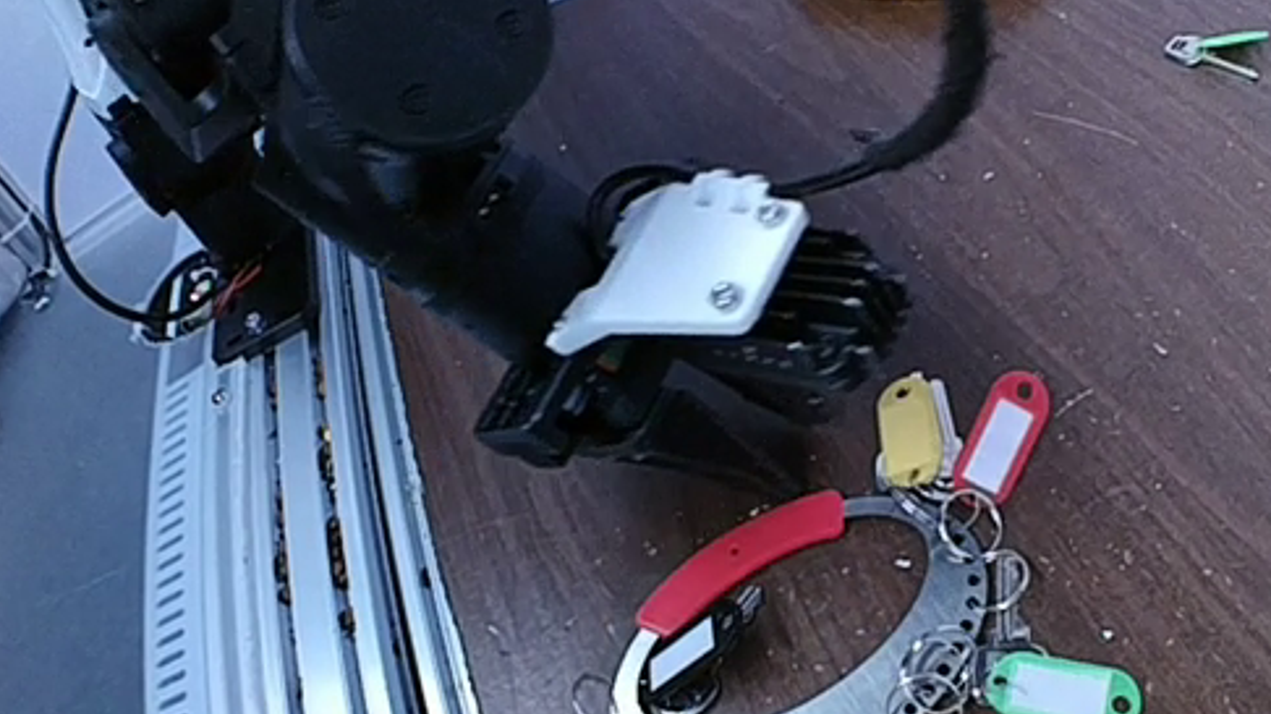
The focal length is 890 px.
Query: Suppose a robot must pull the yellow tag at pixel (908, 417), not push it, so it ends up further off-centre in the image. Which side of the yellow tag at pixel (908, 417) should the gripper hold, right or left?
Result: right
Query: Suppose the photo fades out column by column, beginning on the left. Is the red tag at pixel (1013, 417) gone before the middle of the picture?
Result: no
